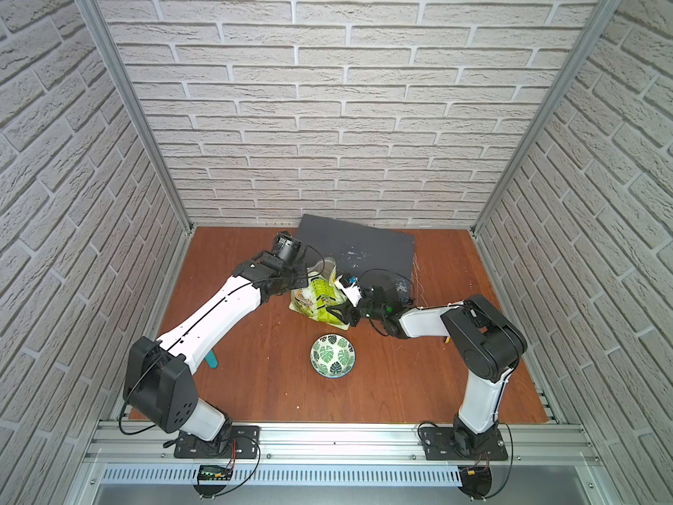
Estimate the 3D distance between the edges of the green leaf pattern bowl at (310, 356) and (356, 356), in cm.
13.0
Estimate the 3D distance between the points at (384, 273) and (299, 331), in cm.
31.8
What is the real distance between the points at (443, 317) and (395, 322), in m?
0.200
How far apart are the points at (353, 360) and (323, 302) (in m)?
0.183
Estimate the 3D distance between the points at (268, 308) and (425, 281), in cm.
54.7
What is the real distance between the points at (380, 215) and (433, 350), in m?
0.560
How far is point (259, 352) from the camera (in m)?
0.907
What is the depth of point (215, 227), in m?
1.235
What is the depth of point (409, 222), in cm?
126.8
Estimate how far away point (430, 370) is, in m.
0.876
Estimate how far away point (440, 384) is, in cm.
85.0
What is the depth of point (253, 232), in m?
1.217
